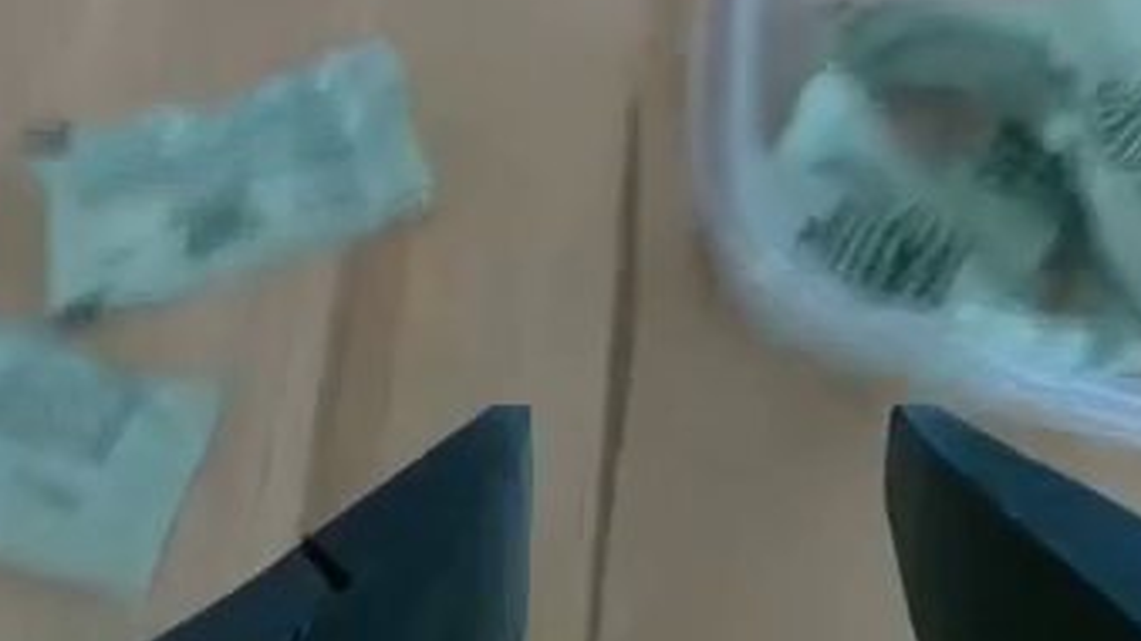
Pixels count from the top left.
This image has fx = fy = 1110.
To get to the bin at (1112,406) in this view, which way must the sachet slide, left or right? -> right
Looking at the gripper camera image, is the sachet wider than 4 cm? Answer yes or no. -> no
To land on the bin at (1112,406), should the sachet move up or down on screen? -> down
